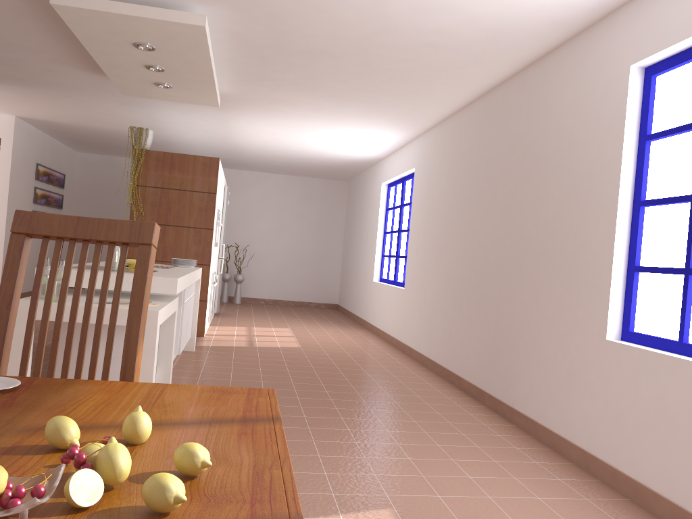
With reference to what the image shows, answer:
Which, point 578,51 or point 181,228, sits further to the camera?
point 181,228

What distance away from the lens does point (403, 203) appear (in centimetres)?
786

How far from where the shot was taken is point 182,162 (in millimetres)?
6595

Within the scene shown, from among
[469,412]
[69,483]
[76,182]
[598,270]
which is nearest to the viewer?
[69,483]

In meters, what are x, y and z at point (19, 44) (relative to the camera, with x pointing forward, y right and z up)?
(4.83, -2.63, 1.73)

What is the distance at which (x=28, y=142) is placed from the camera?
27.7 ft

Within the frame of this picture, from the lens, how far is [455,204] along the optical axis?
556cm

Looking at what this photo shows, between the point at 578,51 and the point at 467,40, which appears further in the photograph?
the point at 467,40

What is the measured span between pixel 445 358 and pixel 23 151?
6.52 metres

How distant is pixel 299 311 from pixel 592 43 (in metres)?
7.79

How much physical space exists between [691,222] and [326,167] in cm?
776

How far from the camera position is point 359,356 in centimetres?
626

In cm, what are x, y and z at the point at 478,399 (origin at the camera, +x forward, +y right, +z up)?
(463, 103, -108)

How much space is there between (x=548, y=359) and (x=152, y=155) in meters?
4.74

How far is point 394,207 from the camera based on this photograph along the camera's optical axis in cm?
823

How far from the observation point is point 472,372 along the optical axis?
4827 millimetres

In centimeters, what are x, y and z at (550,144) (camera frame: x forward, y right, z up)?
(389, 133, 74)

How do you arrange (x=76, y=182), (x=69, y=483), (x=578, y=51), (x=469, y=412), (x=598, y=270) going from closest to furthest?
(x=69, y=483) < (x=598, y=270) < (x=578, y=51) < (x=469, y=412) < (x=76, y=182)

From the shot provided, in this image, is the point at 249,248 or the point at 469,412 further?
the point at 249,248

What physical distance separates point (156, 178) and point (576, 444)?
198 inches

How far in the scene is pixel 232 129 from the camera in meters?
7.53

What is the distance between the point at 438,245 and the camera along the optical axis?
19.5 feet

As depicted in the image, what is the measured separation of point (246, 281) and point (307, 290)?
1174 millimetres
